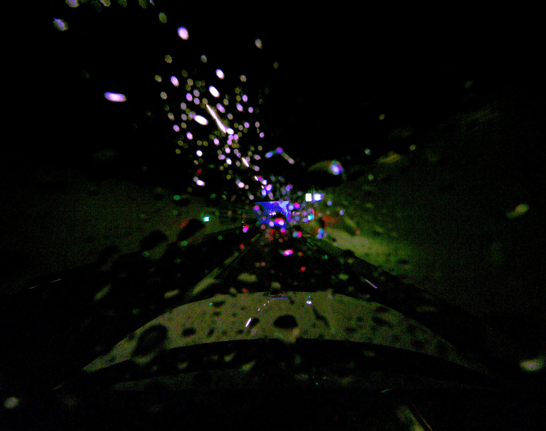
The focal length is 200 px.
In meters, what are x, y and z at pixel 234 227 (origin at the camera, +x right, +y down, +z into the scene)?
(-5.36, 1.69, 25.72)

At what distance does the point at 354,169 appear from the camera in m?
7.07

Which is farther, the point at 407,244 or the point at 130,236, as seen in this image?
the point at 130,236

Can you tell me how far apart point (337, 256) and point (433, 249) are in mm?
3687

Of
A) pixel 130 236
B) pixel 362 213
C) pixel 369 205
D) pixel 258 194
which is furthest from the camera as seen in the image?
pixel 258 194

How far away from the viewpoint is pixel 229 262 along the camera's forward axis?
669 centimetres

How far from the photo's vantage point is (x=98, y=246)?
7069 millimetres

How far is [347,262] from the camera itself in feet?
20.6

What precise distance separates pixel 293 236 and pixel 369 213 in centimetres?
871

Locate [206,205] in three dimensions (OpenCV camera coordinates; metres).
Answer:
(-6.11, -0.77, 17.63)

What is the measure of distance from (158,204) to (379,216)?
10.3 metres

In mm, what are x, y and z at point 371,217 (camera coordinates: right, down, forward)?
(2837, 109, 6096)

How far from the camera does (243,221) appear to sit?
33598 millimetres

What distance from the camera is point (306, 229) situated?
63.6 feet

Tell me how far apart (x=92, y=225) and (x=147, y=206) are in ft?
9.65

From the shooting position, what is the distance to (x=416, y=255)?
13.5 ft

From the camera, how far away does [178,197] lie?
12.7 metres

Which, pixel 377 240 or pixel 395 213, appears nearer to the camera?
pixel 395 213

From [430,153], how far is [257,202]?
48775 mm

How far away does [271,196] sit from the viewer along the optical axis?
1442 inches

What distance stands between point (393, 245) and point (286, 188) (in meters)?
22.4

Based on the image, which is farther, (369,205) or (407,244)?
(369,205)

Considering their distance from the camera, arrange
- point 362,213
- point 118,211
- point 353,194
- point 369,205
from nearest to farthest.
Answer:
point 369,205
point 362,213
point 353,194
point 118,211
